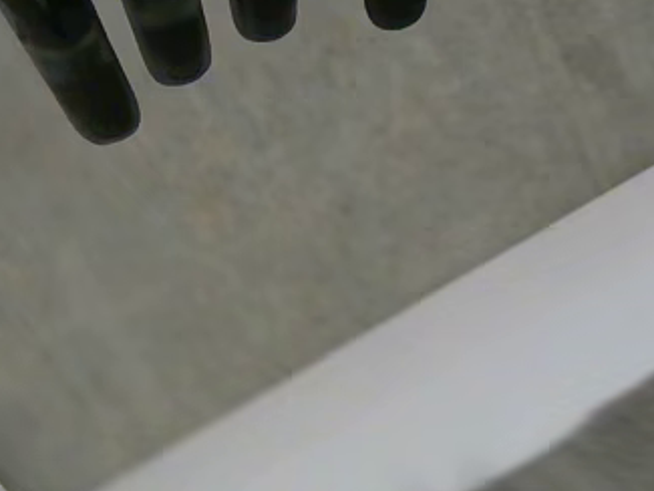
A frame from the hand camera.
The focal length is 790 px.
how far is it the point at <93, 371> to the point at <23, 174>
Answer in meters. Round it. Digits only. 0.16
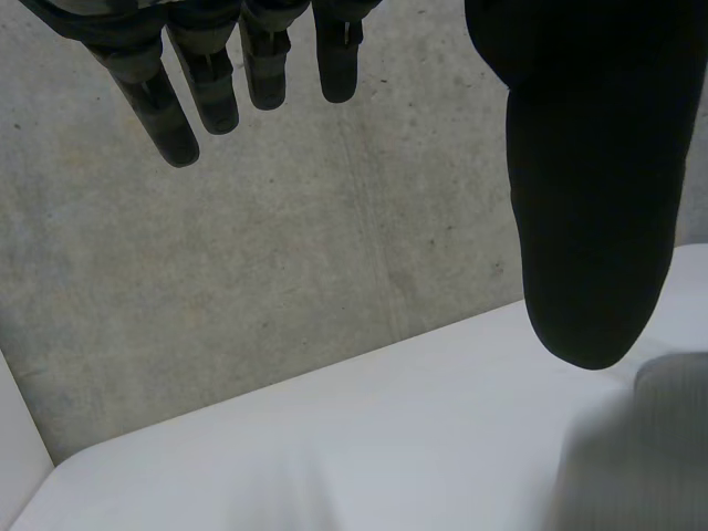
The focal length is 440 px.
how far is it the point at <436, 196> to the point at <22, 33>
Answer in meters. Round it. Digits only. 0.62
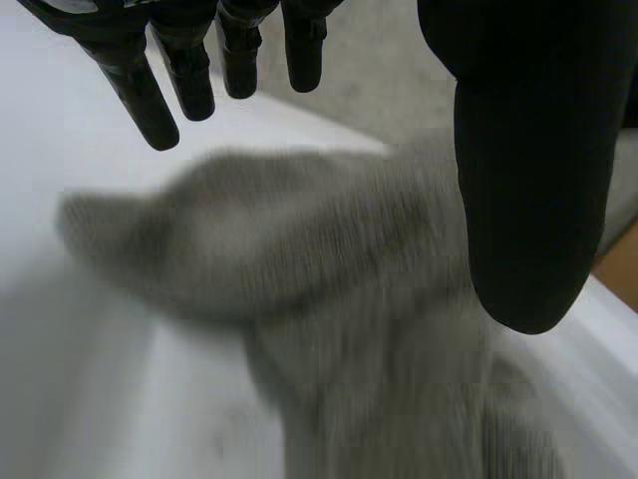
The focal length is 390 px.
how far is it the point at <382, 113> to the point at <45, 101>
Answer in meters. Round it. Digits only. 0.61
